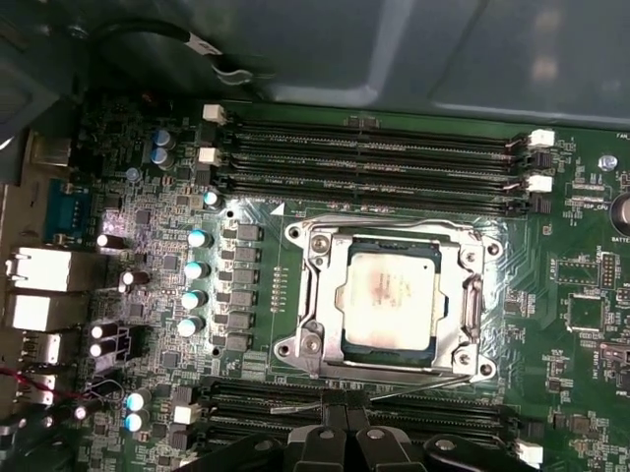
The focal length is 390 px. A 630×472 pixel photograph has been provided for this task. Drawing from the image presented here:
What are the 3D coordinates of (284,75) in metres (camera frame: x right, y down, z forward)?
(-0.014, -0.075, 0.174)

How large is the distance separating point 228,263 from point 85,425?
103 mm

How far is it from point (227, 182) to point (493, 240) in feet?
0.42

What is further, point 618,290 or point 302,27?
point 618,290

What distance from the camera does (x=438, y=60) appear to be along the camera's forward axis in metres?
0.14

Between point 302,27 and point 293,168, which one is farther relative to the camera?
point 293,168

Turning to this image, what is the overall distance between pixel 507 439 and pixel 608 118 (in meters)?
0.15

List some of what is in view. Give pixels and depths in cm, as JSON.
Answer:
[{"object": "silvery cpu cover", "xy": [325, 258], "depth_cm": 18.2}]

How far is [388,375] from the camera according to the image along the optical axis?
0.589 feet

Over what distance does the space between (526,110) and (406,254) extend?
87 millimetres

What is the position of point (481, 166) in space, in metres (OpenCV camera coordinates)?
(0.079, -0.035, 0.184)

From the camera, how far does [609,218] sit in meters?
0.18

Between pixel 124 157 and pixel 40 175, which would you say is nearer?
pixel 40 175

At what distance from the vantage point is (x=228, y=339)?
0.18 metres

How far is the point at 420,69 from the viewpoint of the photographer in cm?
15.2

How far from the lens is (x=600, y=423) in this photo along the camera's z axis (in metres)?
0.18

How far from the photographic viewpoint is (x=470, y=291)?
17.7 centimetres

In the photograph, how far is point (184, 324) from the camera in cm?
17.7
